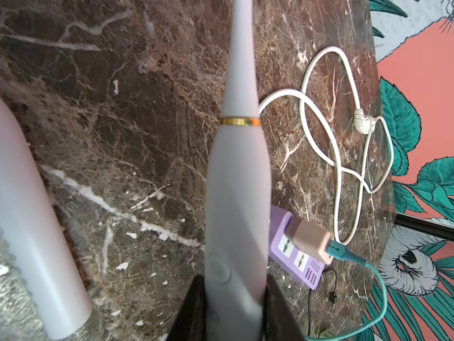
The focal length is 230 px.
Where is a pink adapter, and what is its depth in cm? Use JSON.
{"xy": [306, 239], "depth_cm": 24.7}
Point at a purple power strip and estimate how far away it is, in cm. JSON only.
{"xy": [304, 267], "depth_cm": 31.3}
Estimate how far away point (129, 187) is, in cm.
17.1
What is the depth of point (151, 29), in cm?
16.8
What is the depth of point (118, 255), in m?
0.172
